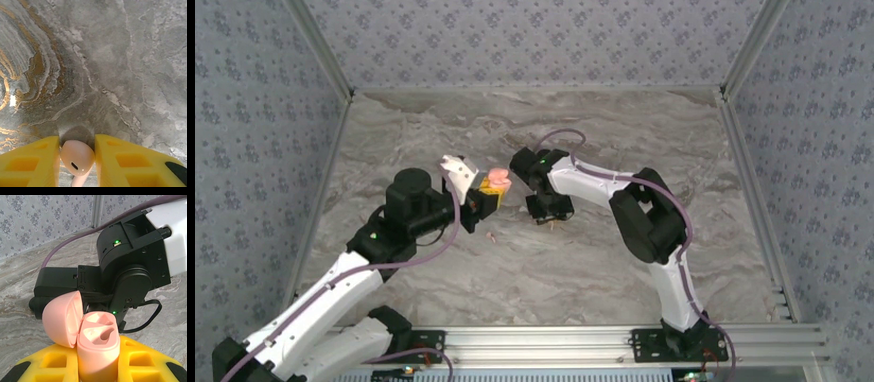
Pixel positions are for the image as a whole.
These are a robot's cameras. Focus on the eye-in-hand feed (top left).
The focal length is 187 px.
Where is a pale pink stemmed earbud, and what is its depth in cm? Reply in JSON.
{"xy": [77, 158], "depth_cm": 8.6}
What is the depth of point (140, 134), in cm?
9.3
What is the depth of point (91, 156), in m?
0.09
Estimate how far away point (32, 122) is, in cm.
8.8
